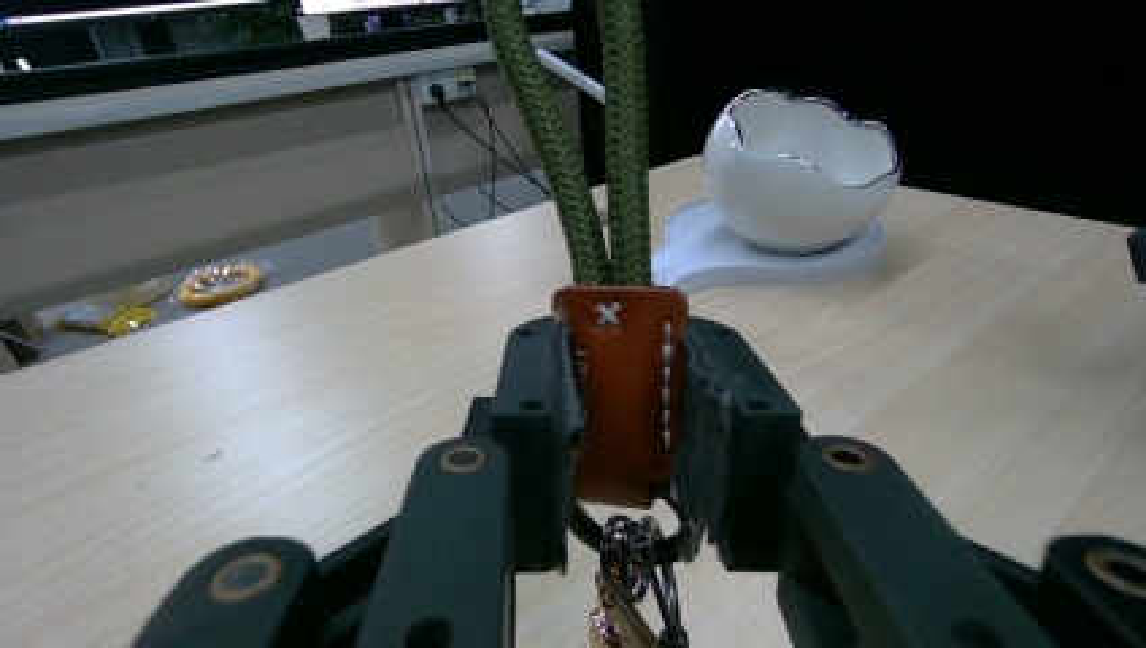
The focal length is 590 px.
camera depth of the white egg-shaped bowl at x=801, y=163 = 37.2 centimetres
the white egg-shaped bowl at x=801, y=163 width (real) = 12.5 centimetres
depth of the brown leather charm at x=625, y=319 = 9.8 centimetres
